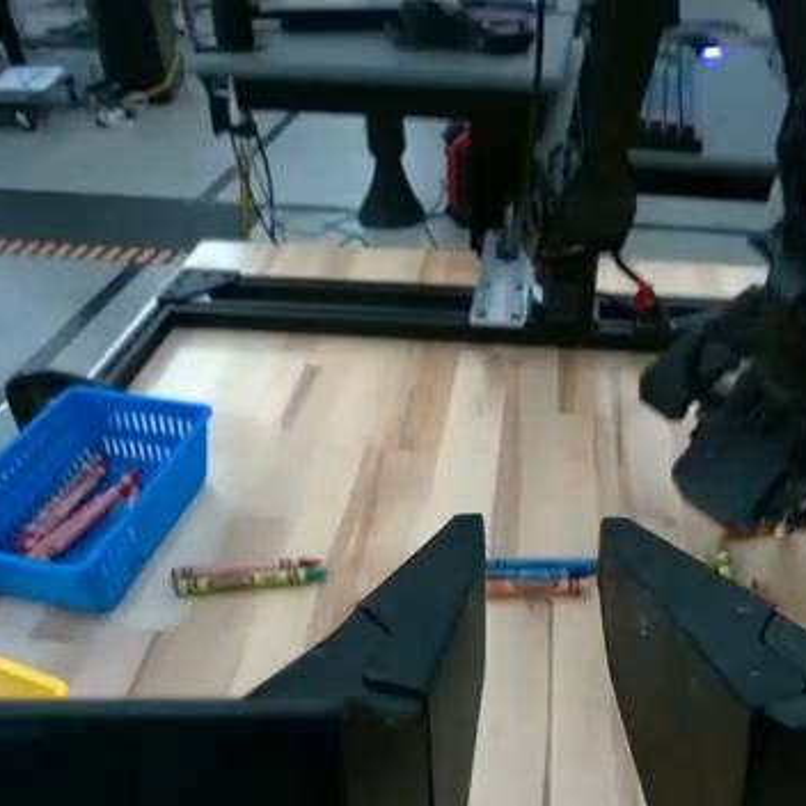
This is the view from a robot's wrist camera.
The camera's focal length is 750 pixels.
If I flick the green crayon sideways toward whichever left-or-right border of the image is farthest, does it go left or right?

Right.

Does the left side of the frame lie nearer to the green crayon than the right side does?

Yes.

